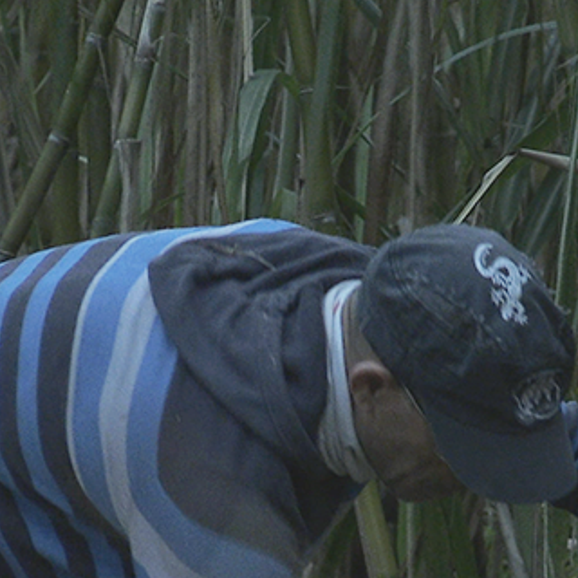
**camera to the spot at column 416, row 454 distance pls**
2335 millimeters

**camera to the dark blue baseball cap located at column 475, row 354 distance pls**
2249 millimeters

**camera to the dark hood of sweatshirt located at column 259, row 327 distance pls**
2332 millimeters

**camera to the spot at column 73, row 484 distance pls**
2393 millimeters

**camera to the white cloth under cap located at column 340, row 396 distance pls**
2319 millimeters

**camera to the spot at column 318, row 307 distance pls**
2369 millimeters

